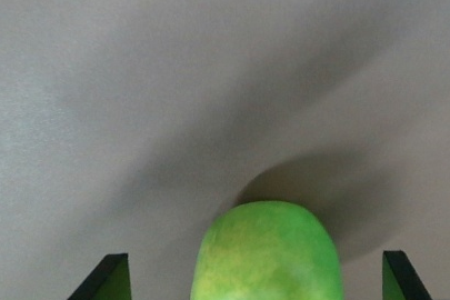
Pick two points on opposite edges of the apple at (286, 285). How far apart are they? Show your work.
Actual span ≈ 7.4 cm
Opposite edges: (192, 285), (342, 285)
Span in the image = 342 - 192 = 150 px
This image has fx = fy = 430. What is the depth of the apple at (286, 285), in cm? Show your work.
Distance from the camera = focal length × actual span / span in the image = 430 × 7.4 / 150 = 21.2 cm
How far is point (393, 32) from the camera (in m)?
0.21
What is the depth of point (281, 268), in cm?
20.1
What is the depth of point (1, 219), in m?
0.25
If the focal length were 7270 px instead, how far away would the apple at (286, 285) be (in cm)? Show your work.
Distance from the camera = focal length × actual span / span in the image = 7270 × 7.4 / 150 = 358.7 cm
